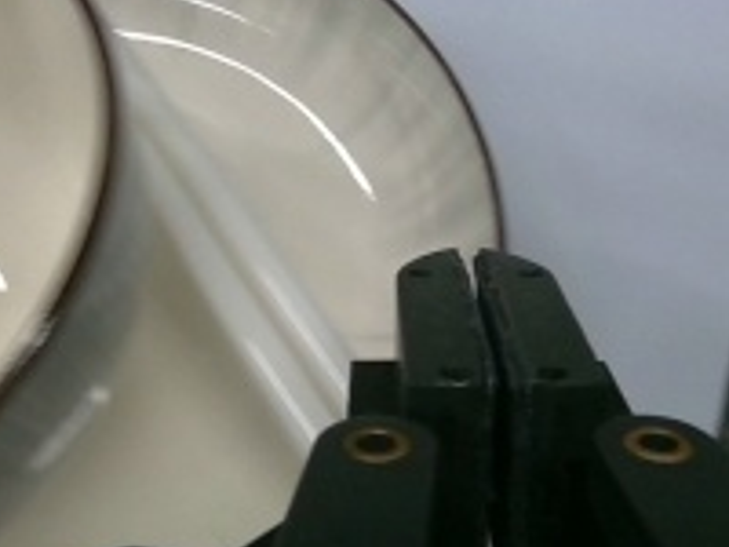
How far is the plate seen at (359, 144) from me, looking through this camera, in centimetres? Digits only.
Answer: 16.9
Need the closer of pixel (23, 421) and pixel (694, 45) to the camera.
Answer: pixel (23, 421)
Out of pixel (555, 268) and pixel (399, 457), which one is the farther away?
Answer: pixel (555, 268)
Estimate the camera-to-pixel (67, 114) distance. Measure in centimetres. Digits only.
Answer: 11.7
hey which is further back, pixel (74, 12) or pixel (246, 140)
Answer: pixel (246, 140)
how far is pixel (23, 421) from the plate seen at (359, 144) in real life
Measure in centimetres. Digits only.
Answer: 9.8
